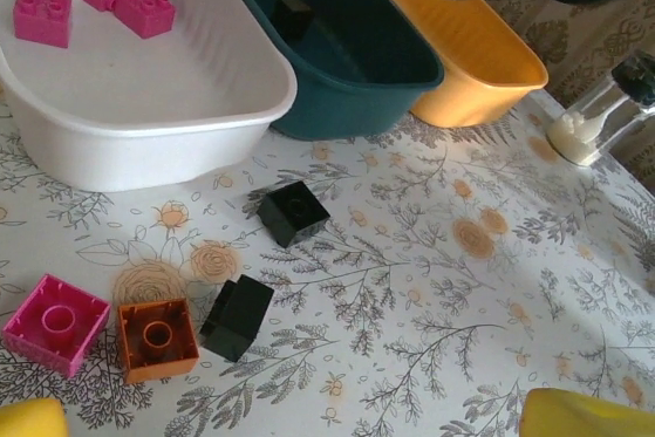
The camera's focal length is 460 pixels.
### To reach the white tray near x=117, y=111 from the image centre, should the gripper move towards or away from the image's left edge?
towards

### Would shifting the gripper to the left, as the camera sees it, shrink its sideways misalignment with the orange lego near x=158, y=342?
yes

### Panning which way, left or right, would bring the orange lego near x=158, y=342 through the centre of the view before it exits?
left

